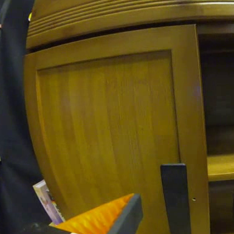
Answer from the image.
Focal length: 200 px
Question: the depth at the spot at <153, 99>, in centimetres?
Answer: It's 24.4 centimetres away.

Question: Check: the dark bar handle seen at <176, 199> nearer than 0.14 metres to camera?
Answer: No

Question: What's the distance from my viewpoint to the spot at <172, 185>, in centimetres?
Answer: It's roughly 21.9 centimetres from the lens.

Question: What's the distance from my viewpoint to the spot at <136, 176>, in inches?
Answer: Looks like 10.8 inches.

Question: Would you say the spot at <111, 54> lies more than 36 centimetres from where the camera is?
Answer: No

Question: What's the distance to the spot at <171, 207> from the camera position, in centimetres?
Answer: About 22.6 centimetres from the camera.

